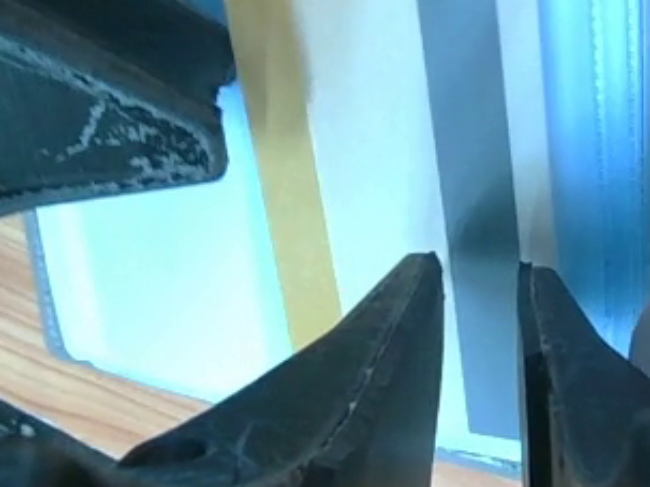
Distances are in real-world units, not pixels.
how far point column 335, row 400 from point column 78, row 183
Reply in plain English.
The distance separating point column 335, row 400 and point column 78, row 183 is roughly 3.0 inches.
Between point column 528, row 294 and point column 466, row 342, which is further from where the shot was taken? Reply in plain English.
Between point column 466, row 342 and point column 528, row 294, the more distant from the lens is point column 466, row 342.
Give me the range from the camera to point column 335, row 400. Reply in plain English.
In camera coordinates, point column 335, row 400 has a depth of 3.6 inches.
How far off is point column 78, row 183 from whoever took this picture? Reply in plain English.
Point column 78, row 183 lies at roughly 5.9 inches from the camera.
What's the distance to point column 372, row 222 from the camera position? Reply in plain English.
The estimated depth of point column 372, row 222 from the camera is 6.4 inches.
